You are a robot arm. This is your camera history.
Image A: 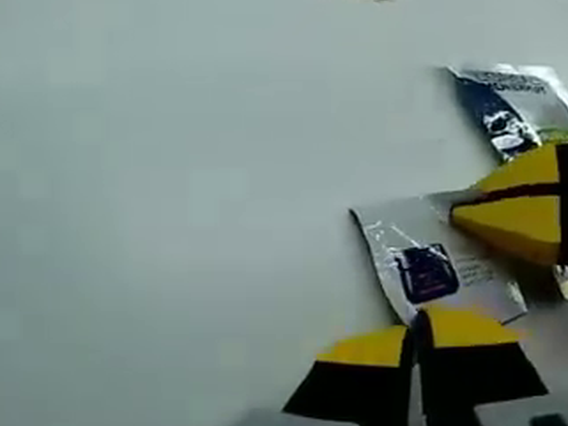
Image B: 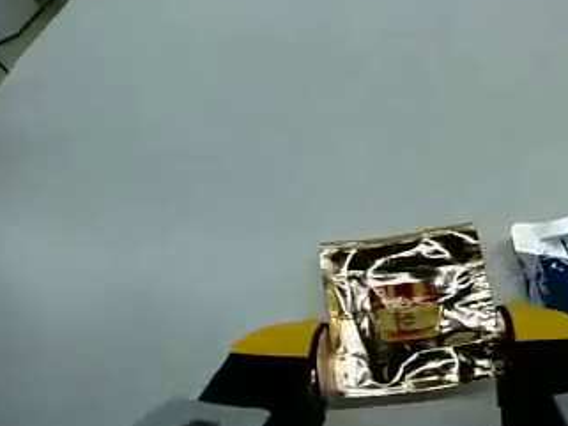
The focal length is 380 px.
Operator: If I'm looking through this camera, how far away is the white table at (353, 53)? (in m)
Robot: Close to 0.227 metres.
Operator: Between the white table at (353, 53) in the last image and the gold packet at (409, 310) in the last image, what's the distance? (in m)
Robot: Around 0.175 metres.
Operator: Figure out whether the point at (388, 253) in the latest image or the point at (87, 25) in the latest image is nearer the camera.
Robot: It's the point at (388, 253) in the latest image.
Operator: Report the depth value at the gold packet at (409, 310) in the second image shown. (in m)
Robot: Depth: 0.121 metres.
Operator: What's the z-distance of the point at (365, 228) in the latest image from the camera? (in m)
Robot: 0.161 metres or so.
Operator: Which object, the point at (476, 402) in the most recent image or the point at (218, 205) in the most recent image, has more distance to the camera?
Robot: the point at (218, 205) in the most recent image
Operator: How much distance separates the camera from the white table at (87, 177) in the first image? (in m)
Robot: Close to 0.137 metres.
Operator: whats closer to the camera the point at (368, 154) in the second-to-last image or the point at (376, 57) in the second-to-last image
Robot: That's the point at (368, 154) in the second-to-last image.
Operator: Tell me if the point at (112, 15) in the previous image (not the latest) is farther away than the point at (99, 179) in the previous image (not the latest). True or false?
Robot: true
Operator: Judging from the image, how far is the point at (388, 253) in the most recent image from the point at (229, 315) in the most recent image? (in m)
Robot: roughly 0.071 metres
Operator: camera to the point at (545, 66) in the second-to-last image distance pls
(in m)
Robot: Approximately 0.232 metres.
